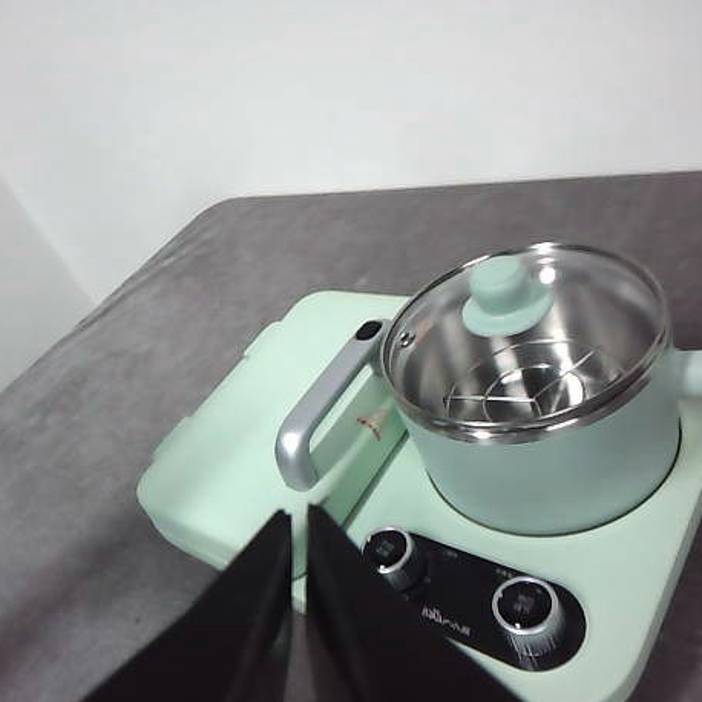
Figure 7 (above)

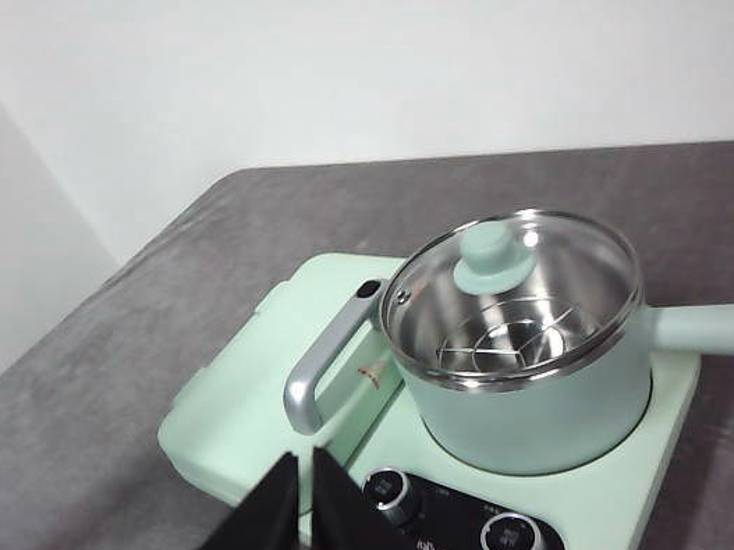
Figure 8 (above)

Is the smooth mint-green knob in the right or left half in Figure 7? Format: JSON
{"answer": "right"}
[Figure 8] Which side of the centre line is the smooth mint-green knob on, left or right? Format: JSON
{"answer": "right"}
